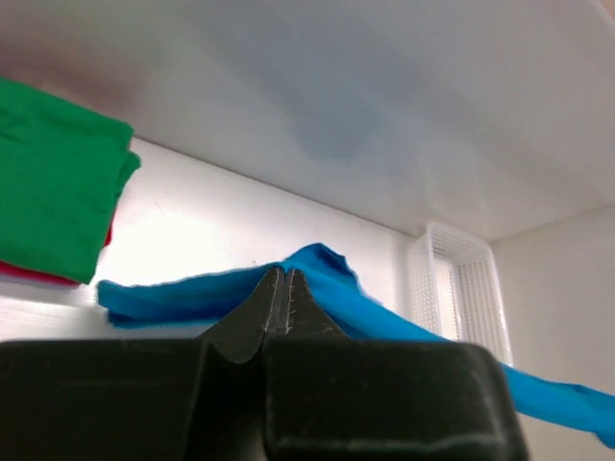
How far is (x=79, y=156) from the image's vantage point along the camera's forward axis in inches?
18.06

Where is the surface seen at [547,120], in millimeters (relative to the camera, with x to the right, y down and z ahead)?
(377, -174, 570)

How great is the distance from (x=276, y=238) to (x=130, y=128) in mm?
335

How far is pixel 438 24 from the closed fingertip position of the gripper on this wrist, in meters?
0.421

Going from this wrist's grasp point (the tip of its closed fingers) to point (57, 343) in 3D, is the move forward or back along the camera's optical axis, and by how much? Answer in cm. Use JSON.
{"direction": "back", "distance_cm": 11.4}

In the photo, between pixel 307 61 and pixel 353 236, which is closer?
pixel 307 61

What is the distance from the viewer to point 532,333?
0.898 metres

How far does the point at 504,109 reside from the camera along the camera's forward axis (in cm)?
55.4

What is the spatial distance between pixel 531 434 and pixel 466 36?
869mm

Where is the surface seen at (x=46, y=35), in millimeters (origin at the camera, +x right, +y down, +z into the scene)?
(-322, -253, 474)

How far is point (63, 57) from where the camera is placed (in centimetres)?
50.5

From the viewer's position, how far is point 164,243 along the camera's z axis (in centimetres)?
61.2

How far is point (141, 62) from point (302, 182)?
36.8 centimetres

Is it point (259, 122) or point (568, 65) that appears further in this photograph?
point (259, 122)

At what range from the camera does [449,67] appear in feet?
1.609

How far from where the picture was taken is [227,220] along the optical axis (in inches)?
27.15

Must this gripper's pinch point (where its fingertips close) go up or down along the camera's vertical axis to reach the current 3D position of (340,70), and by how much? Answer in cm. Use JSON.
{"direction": "up", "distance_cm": 23.7}

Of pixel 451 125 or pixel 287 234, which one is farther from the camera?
pixel 287 234

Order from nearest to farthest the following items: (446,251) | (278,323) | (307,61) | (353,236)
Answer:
1. (278,323)
2. (307,61)
3. (353,236)
4. (446,251)

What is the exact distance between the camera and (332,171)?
28.64 inches

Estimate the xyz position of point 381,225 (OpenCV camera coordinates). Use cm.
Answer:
(19.8, -2.2, 92.7)

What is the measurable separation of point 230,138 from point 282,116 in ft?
0.358

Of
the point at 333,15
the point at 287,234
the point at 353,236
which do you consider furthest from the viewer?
the point at 353,236

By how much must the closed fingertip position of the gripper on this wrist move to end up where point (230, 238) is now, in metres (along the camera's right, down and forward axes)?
(-0.121, -0.009, 0.533)

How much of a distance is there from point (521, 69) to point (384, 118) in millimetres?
188

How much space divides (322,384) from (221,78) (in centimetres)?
55.9

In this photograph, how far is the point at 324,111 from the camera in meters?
0.580
